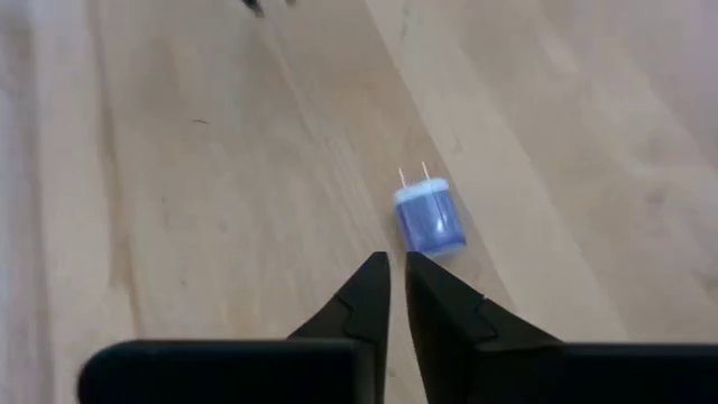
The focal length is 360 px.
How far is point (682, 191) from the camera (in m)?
0.20
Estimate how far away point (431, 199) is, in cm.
17.4
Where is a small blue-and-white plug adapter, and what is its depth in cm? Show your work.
Pixel: (427, 217)
Endpoints: (416, 183), (440, 256)
Size in pixels = √((440 - 416)² + (256 - 183)²) = 77 px
Real size ≈ 3.7 cm
Depth = focal length × real size / size in pixels = 360 × 3.7 / 77 = 17.3 cm
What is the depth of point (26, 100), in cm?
24.6
